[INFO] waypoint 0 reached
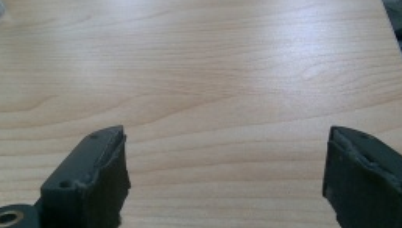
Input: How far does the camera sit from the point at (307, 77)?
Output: Approximately 18.6 cm.
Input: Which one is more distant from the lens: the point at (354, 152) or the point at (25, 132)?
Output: The point at (25, 132).
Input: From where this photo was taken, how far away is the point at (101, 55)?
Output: Approximately 23.3 cm.
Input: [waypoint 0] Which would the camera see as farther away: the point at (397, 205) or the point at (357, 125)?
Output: The point at (357, 125).
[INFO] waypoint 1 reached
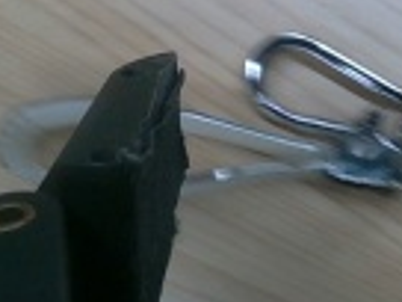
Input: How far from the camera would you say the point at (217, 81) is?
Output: Approximately 15.7 cm.
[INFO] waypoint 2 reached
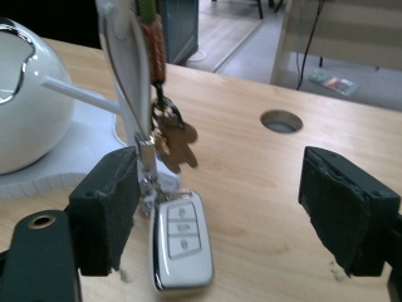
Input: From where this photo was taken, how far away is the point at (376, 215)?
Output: Approximately 6.7 cm.
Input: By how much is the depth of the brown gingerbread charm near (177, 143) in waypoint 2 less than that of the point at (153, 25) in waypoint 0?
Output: 4.7 cm.
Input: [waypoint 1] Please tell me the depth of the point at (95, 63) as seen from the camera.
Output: Approximately 16.2 cm.
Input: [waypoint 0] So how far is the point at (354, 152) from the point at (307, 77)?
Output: Approximately 10.9 cm.
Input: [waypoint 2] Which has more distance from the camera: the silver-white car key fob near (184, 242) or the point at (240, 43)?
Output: The point at (240, 43).
